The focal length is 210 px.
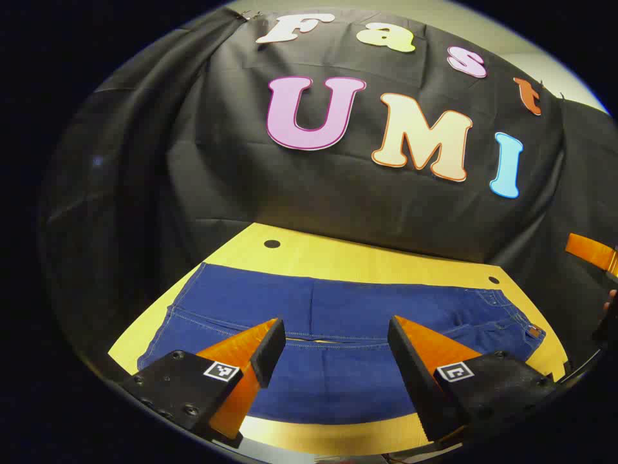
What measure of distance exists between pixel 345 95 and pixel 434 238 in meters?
0.602

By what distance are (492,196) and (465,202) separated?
126mm

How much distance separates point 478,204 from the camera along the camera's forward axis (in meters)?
0.523

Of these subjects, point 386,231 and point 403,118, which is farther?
point 386,231

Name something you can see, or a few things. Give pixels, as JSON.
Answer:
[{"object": "table", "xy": [340, 254]}, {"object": "jeans", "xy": [340, 303]}]

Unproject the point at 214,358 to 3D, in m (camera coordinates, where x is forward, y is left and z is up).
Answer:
(0.074, 0.049, -0.068)

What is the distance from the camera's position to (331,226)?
26.35 inches

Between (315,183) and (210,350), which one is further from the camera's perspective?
(315,183)

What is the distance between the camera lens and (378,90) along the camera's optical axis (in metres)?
0.436

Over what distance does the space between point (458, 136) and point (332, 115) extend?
394 millimetres

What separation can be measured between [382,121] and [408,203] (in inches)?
11.76

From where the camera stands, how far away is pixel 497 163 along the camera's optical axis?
435 millimetres

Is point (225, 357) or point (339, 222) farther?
point (339, 222)

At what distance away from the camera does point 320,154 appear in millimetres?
567

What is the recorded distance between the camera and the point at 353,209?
2.055 feet

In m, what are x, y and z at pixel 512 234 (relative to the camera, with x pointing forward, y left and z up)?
(0.511, -0.792, -0.008)

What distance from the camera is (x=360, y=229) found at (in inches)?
25.72

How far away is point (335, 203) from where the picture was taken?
628 mm
